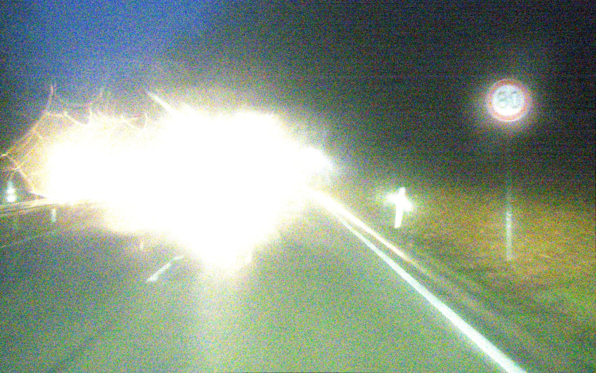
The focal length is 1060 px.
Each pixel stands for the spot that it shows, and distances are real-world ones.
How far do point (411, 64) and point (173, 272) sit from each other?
4.58 metres

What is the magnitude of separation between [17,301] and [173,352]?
441 centimetres

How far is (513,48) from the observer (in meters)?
14.7

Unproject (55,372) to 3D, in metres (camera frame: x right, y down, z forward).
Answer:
(-1.79, 1.39, 7.88)

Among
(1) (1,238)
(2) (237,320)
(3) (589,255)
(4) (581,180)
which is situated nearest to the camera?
(2) (237,320)

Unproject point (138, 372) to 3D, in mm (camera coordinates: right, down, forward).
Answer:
(-1170, 1402, 7920)

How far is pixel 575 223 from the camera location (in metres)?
14.7

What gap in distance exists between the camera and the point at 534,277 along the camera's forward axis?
13.1 meters

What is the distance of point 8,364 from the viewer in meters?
8.06

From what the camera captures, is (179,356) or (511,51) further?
(511,51)

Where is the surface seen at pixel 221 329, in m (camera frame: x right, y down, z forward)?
(-0.70, 1.37, 10.03)

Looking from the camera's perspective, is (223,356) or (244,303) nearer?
(223,356)

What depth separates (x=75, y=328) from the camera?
9992 mm

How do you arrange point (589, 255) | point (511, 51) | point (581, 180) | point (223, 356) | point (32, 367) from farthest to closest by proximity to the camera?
point (581, 180)
point (511, 51)
point (589, 255)
point (223, 356)
point (32, 367)

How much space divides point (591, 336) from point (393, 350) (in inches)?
64.8

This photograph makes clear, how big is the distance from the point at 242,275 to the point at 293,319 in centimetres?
436

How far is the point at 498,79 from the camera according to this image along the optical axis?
14.8m

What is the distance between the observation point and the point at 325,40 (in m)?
45.4

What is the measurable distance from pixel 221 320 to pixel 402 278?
176 inches

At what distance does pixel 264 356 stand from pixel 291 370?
44cm

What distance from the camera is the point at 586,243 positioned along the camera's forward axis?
1371 centimetres

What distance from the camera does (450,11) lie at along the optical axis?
14765 millimetres

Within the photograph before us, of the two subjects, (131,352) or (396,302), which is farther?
(396,302)
